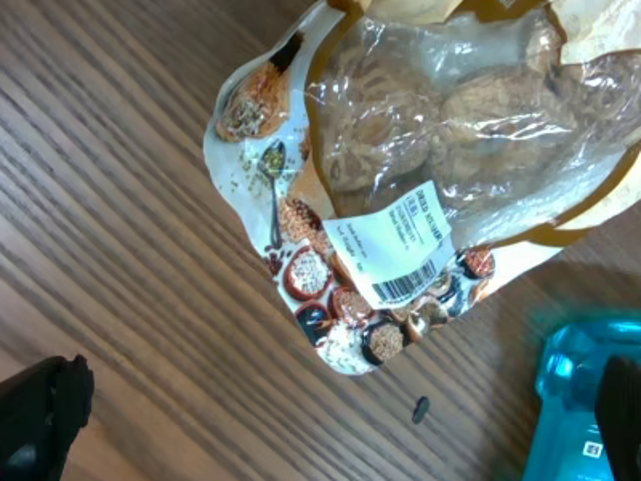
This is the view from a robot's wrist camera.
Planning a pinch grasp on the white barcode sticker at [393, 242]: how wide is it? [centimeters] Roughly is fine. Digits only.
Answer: 4
